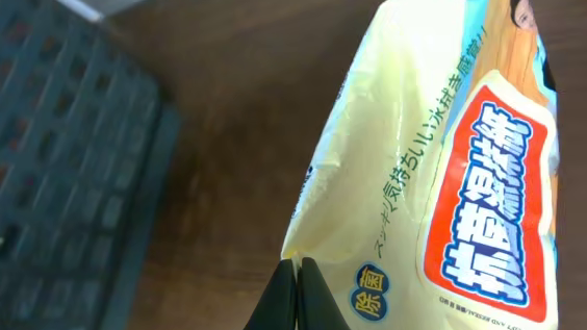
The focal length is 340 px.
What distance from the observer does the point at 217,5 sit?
1.473 ft

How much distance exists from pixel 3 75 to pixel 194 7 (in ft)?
1.000

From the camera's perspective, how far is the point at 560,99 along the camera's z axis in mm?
191

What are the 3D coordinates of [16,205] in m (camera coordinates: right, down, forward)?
(-0.194, 0.028, 0.239)

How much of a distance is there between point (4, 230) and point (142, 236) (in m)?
0.116

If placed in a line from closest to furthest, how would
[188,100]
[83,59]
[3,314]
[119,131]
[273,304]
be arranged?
[273,304], [3,314], [83,59], [119,131], [188,100]

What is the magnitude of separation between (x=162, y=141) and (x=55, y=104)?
0.365ft

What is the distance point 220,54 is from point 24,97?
0.682ft

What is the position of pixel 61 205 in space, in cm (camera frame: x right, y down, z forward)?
(-18.0, 3.2, 26.6)

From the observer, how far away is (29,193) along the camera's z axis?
0.809 feet

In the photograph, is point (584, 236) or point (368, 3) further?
point (368, 3)

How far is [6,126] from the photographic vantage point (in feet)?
0.773

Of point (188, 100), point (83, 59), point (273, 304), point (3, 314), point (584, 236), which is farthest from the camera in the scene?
point (188, 100)

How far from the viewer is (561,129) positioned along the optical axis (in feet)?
0.608

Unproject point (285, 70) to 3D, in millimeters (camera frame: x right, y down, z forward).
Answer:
(-7, -93, 329)

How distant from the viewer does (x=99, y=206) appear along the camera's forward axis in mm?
293

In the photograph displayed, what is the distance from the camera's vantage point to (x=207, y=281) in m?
0.289

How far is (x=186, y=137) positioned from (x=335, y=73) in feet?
0.604

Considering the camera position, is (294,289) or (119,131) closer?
(294,289)

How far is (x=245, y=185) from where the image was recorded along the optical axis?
305 millimetres

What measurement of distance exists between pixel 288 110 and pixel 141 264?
8.20 inches

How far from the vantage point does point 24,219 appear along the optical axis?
0.244m
